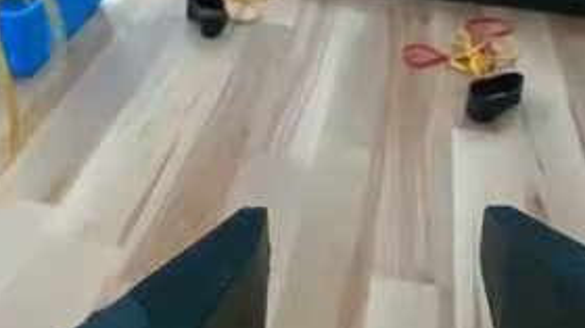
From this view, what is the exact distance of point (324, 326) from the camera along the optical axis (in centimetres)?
33.3

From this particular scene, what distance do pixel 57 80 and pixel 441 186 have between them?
0.278 metres

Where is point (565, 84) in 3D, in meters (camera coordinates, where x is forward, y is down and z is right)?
(0.510, -0.061, 0.211)

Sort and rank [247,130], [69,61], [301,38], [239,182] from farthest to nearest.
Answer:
[301,38] → [69,61] → [247,130] → [239,182]

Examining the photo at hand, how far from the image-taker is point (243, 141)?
0.441m

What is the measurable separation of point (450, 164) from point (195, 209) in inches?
6.45

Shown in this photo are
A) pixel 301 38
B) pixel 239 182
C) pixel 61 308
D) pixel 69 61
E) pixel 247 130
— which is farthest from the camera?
pixel 301 38

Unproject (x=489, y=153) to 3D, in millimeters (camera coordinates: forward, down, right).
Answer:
(442, -7, 131)

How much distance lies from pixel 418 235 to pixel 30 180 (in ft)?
0.747

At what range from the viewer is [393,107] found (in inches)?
18.82

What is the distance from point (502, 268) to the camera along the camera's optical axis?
0.095 metres

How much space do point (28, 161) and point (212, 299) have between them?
374 mm

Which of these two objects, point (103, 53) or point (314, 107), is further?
point (103, 53)

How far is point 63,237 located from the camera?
370mm

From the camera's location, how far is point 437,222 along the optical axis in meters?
0.391

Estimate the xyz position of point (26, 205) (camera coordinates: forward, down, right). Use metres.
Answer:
(0.387, 0.023, -0.148)

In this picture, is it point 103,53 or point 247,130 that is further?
point 103,53

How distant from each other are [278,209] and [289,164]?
4.2 cm

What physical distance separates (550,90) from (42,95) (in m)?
0.369

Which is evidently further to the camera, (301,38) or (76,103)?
(301,38)

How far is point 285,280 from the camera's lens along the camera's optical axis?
35.4 cm

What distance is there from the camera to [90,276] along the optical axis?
1.149ft

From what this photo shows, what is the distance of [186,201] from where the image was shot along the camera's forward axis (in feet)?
1.297
